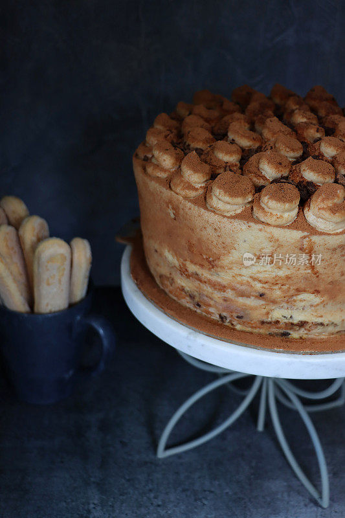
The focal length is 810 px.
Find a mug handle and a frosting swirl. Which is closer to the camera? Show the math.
Mug handle: pixel (105, 340), depth ≈ 79.8 cm
Frosting swirl: pixel (277, 204), depth ≈ 61.5 cm
Comparison: 61.5 < 79.8
Closer: frosting swirl
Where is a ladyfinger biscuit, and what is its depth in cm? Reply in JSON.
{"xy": [32, 240], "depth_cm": 76.1}
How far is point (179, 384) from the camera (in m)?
0.89
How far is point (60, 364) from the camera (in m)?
0.81
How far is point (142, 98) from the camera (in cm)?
92.0
